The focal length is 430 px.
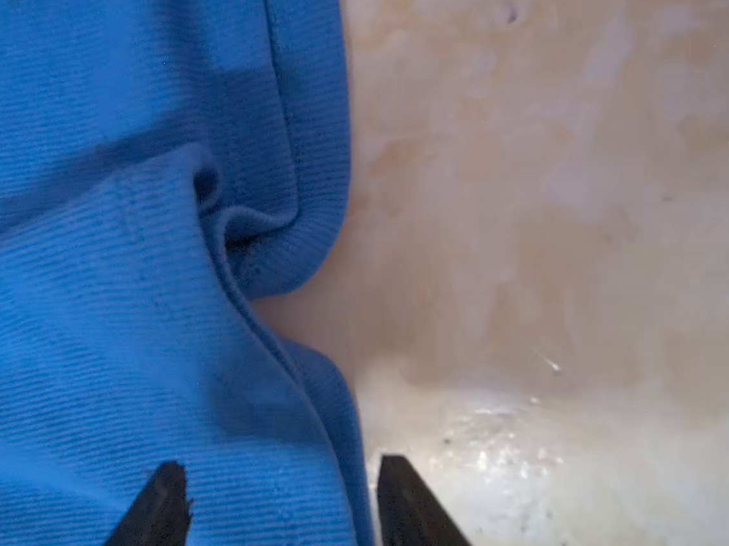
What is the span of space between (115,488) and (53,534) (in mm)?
31

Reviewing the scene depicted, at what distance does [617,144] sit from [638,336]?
4.4cm

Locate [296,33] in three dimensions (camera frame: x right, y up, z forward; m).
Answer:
(-0.017, 0.055, 0.102)

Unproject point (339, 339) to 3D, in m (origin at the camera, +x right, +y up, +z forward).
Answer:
(-0.008, -0.017, 0.121)

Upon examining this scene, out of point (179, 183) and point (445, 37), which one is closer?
point (179, 183)

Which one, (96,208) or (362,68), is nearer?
(96,208)

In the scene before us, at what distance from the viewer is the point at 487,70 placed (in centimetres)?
10.9

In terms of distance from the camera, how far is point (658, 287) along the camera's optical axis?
120 millimetres

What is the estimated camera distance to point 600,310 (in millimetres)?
121

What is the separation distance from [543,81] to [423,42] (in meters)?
0.03

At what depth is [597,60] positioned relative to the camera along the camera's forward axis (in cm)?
11.0

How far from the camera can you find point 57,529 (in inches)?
4.58

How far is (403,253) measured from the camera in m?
0.12

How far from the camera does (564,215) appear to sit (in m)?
0.12

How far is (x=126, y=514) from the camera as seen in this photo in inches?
2.81

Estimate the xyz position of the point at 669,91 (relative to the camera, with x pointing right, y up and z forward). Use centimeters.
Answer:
(6.7, 3.9, 11.1)

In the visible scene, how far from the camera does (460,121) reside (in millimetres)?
111

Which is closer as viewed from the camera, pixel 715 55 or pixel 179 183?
pixel 179 183

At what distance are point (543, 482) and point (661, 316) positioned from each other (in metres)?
0.05

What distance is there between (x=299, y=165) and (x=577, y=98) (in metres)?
0.07

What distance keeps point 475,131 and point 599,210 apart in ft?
0.11
